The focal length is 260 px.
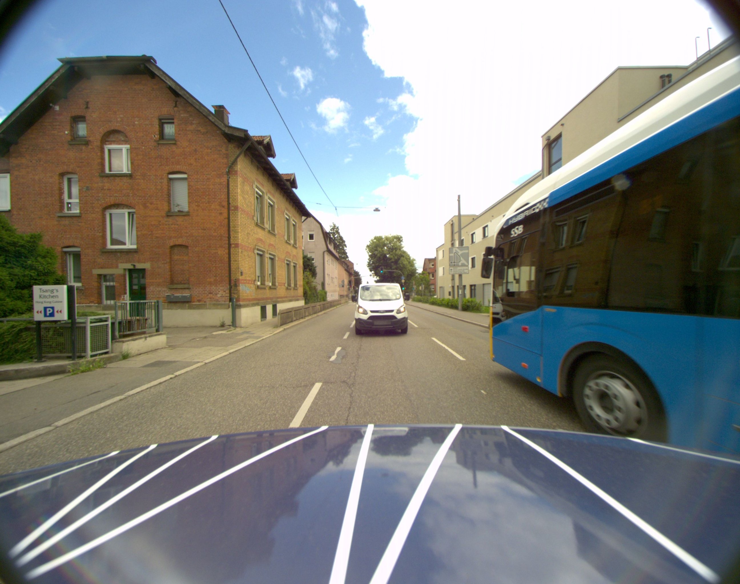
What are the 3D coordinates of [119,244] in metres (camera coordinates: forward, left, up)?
(12.88, 12.51, 2.50)

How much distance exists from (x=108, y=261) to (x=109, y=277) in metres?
0.86

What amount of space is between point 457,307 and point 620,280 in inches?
808

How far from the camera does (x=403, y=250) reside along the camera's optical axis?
71.2 metres

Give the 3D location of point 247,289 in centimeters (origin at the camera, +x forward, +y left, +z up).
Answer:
(1247, 597, 25)

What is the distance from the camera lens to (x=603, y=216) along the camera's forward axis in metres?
2.48

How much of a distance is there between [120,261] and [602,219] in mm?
16409

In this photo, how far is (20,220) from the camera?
11.7 meters

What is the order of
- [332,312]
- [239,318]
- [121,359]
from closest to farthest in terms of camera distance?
[121,359] < [239,318] < [332,312]

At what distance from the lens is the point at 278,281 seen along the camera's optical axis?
16.7 meters

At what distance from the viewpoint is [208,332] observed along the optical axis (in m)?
11.1

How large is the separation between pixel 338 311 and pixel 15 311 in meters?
19.4

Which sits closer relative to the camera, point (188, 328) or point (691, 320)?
point (691, 320)

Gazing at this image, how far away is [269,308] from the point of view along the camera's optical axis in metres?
15.1

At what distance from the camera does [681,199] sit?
217 centimetres

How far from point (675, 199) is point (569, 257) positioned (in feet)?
3.03

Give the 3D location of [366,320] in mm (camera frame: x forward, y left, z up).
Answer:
(9619, 172, -943)

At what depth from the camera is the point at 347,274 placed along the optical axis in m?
64.7

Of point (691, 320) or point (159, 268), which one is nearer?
point (691, 320)

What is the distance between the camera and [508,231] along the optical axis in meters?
22.8

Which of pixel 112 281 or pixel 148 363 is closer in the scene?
pixel 148 363

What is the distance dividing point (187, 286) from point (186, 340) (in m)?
3.49

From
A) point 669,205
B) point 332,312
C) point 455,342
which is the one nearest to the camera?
point 669,205
